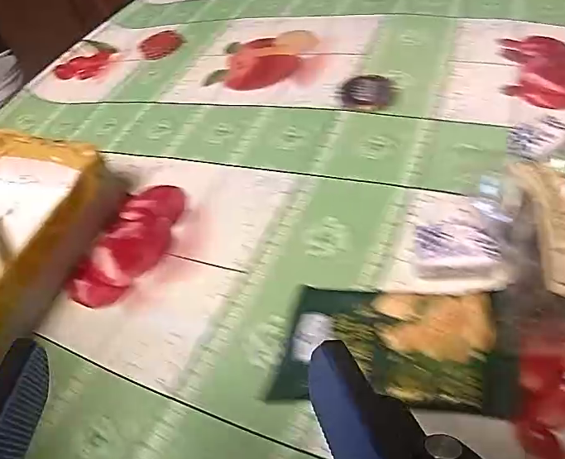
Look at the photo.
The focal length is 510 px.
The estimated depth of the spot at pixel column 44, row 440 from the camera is 19.0 cm.
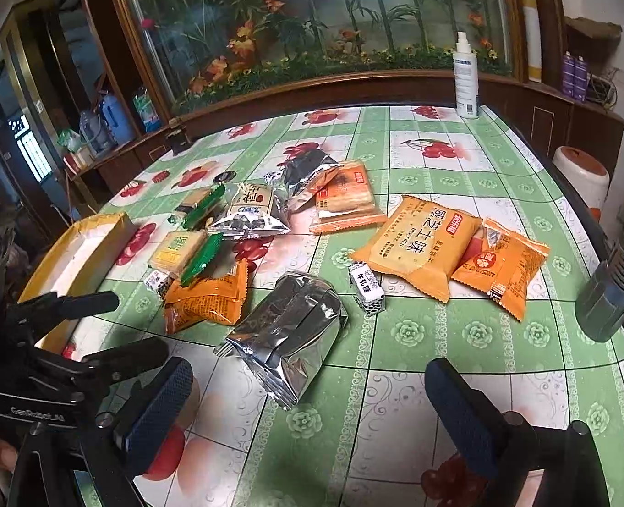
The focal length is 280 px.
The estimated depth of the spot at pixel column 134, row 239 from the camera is 36.6 cm.
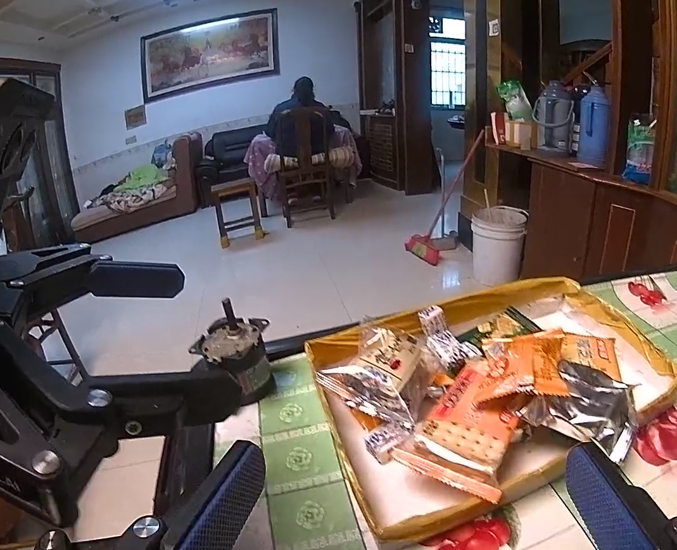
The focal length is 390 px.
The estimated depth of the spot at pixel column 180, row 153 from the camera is 417.0 cm.
